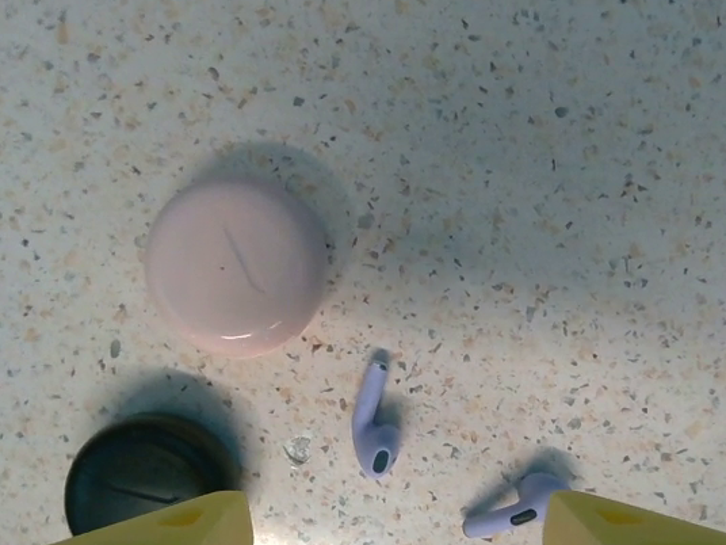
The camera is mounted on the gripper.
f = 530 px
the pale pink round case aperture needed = 1.9 in
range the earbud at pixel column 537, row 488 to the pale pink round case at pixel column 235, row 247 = 4.2 in
